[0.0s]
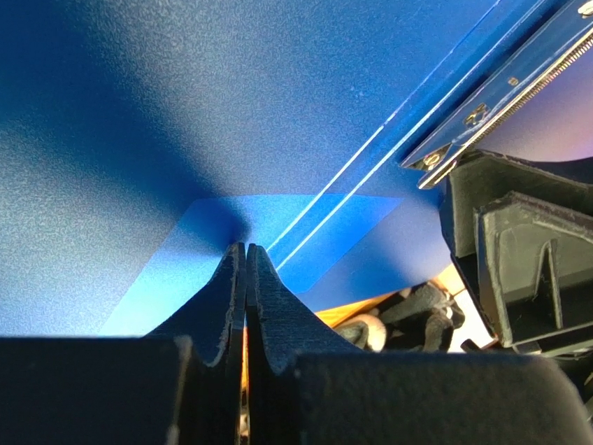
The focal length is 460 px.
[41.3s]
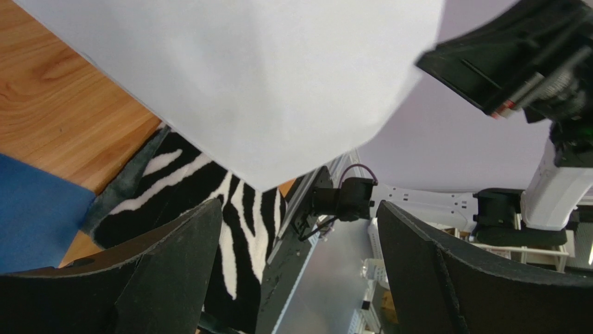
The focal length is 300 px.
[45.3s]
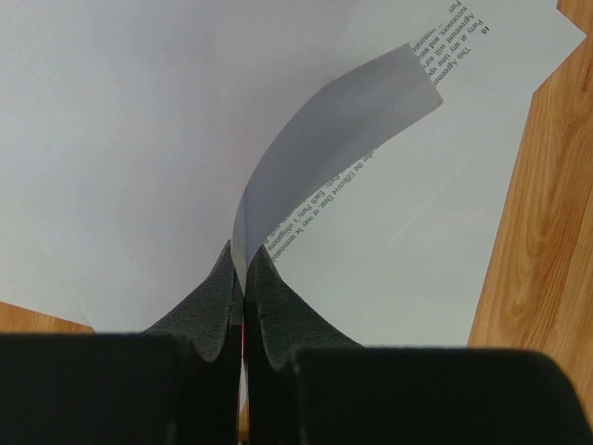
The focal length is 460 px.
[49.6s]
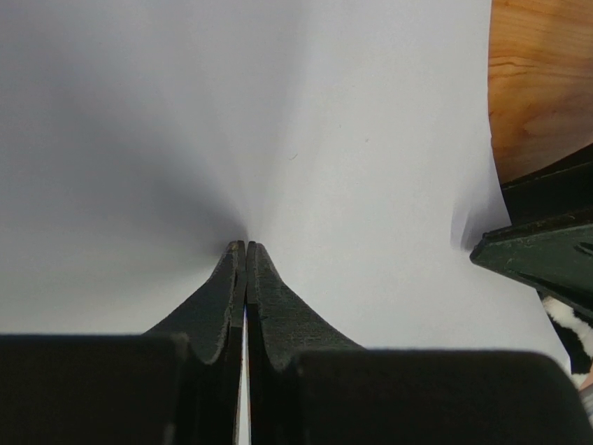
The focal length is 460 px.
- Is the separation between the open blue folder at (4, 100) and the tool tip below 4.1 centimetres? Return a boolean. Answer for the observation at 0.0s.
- false
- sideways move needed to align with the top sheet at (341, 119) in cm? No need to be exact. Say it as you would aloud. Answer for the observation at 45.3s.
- right four centimetres
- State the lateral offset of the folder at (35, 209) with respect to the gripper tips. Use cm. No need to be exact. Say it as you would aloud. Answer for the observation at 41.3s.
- left twenty-four centimetres
